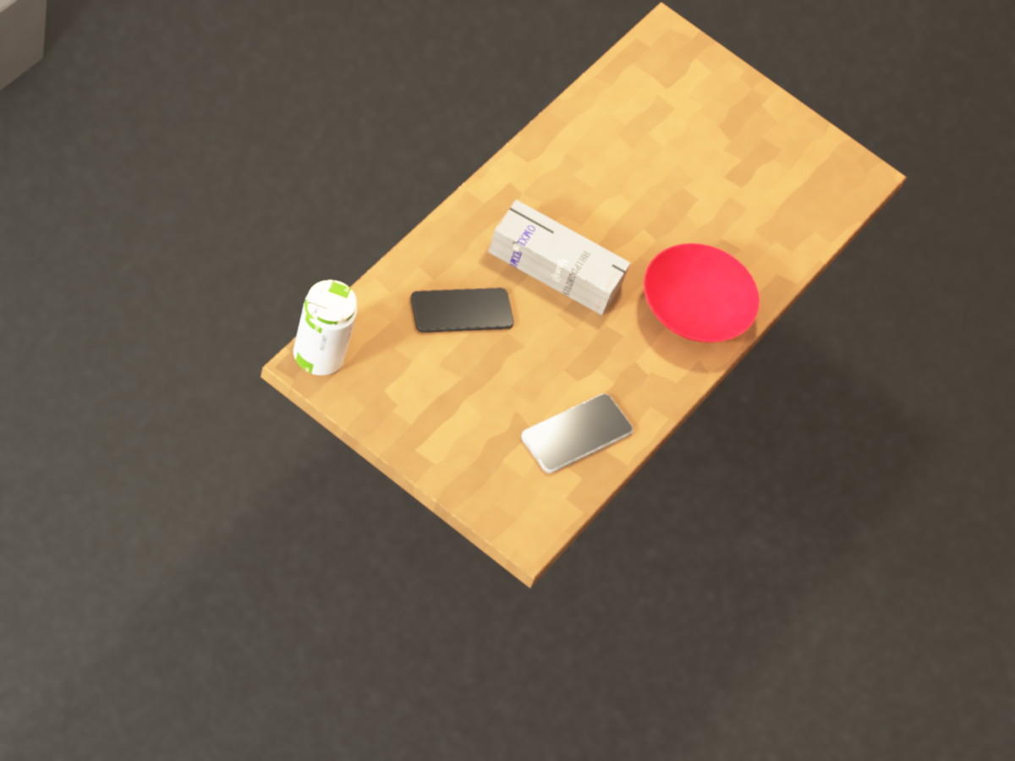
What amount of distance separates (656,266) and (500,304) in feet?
0.83

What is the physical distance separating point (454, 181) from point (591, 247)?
0.95m

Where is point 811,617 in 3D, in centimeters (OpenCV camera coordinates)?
(52.3, 40.8, 436.1)

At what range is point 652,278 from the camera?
384.2 cm

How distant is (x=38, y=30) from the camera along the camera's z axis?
4601 millimetres

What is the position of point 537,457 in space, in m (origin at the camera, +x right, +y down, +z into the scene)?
(0.043, 0.110, 3.653)

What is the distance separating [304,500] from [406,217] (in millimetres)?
640

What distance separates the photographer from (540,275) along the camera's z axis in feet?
12.54

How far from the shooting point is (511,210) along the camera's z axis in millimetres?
3822

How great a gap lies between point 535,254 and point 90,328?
97.8 centimetres

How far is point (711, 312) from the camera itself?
3.86 metres

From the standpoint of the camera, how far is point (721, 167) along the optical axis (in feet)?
13.21

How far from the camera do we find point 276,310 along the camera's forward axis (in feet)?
14.73

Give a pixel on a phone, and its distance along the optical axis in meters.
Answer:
(462, 309), 3.767 meters

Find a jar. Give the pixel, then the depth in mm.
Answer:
(326, 327), 3560 mm

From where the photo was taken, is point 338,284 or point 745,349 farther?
point 745,349

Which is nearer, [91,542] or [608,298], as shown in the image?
[608,298]

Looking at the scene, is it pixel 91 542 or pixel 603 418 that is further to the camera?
pixel 91 542

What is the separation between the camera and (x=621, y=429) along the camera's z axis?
370.6 centimetres
